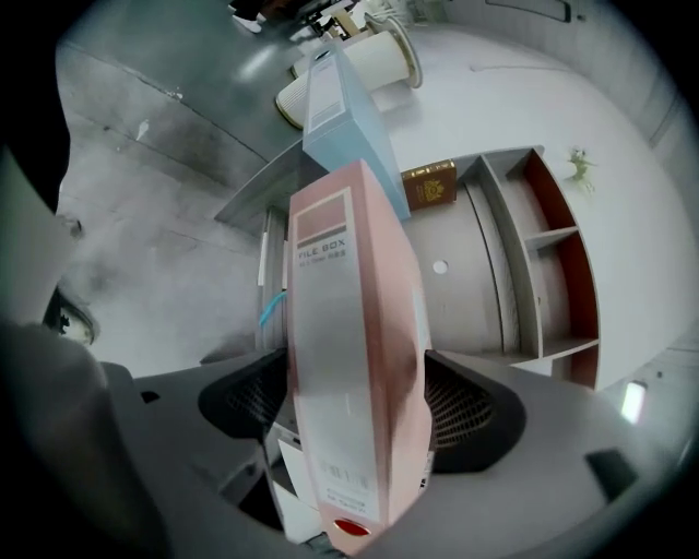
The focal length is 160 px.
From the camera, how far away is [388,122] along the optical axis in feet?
2.504

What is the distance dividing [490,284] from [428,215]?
12.56 inches

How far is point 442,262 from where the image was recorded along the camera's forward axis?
510mm

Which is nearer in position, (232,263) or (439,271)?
(439,271)

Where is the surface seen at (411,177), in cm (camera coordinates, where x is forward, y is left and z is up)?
(44.9, -17.8, 29.8)

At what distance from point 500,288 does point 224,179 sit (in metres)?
1.146

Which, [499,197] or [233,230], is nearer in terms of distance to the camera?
[499,197]

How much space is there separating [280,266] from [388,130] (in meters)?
0.934

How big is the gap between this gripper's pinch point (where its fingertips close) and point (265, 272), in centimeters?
56.6

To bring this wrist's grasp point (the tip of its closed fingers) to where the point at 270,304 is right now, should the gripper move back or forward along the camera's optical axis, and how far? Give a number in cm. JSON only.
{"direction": "forward", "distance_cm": 47.9}

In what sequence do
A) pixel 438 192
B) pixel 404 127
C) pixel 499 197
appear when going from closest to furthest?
pixel 499 197 → pixel 438 192 → pixel 404 127

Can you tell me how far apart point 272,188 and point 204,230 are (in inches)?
14.00

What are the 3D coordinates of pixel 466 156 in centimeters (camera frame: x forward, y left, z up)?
(39.6, -36.2, 37.5)

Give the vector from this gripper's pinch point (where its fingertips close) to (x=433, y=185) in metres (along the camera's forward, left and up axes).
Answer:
(0.357, -0.264, 0.340)

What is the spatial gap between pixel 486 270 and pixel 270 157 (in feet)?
2.971

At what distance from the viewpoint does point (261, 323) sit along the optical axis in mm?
559

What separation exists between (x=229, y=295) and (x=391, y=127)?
3.929ft

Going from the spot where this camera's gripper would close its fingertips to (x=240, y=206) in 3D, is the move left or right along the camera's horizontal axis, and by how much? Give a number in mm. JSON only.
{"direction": "left", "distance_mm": 431}

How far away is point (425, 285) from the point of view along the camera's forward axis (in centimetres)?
52.3

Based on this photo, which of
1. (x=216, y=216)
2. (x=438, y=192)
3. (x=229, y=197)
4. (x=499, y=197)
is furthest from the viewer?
(x=229, y=197)

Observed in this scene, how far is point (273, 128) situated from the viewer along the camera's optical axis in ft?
1.779

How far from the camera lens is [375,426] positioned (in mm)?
66

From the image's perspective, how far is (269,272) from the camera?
0.585m

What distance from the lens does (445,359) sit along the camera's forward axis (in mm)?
63

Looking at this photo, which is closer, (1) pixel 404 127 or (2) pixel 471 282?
(2) pixel 471 282

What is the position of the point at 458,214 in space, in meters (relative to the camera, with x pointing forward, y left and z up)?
(0.507, -0.370, 0.211)

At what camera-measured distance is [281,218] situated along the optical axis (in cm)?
62.4
